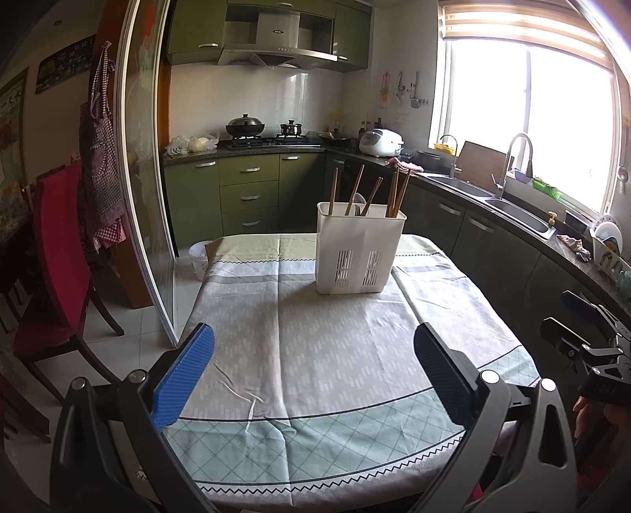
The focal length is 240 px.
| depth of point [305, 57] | 1447 millimetres. |
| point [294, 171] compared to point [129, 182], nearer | Point [129, 182]. |
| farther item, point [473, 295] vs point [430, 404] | Point [473, 295]. |
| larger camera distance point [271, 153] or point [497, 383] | Point [271, 153]. |
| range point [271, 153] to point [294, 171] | 244 millimetres. |
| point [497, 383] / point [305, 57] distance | 2161 millimetres. |
